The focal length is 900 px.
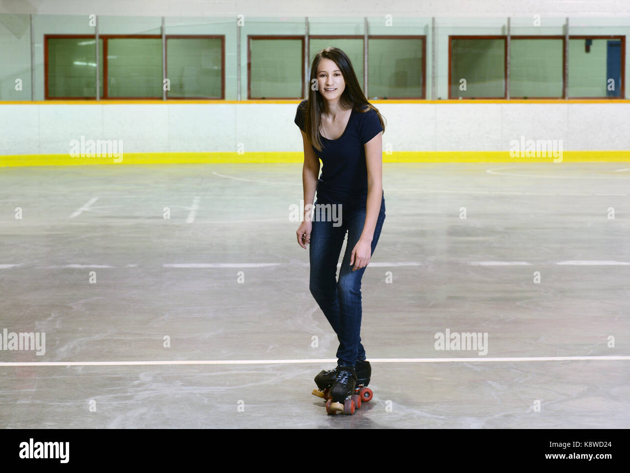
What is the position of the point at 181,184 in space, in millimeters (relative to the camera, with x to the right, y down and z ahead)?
(-2490, -970, 16861)

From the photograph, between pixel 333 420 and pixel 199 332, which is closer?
pixel 333 420

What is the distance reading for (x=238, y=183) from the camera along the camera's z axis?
56.4 ft

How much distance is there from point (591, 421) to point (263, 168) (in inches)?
681

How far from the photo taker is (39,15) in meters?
22.1

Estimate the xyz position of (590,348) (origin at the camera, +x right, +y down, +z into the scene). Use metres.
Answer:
(1.64, 0.66, 5.36)

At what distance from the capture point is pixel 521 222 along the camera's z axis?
11.4 metres

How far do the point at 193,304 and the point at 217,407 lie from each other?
2.53m

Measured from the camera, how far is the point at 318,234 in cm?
434

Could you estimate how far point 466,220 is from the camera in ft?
38.2

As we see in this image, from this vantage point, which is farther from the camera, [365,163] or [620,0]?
[620,0]

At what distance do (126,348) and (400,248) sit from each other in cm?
452

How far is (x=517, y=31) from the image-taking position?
2347cm

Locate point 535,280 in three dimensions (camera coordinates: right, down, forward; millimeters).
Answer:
(1859, 371, 7597)

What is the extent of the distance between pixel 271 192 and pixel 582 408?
11.5 metres

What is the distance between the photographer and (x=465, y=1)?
23904 millimetres

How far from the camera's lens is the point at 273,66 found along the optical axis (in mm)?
23344

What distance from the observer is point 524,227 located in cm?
1098

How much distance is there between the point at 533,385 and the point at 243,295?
297cm

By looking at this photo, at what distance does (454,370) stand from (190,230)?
250 inches
